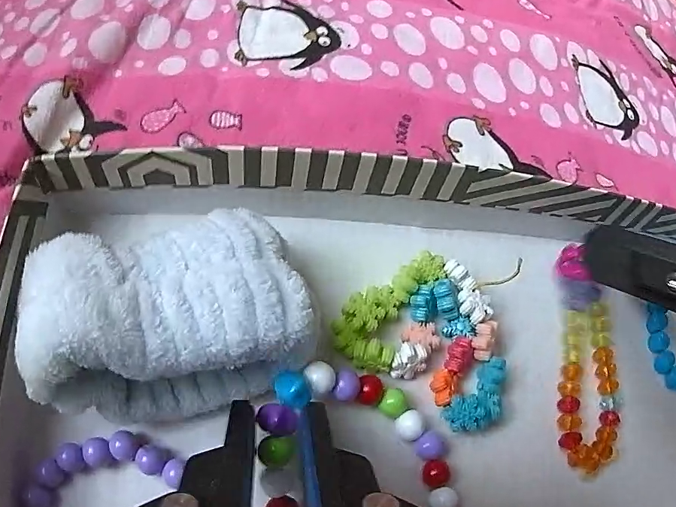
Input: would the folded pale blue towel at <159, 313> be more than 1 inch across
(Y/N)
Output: Y
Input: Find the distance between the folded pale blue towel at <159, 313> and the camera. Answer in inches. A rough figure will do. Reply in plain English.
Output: The camera is separated from the folded pale blue towel at <159, 313> by 4 inches.
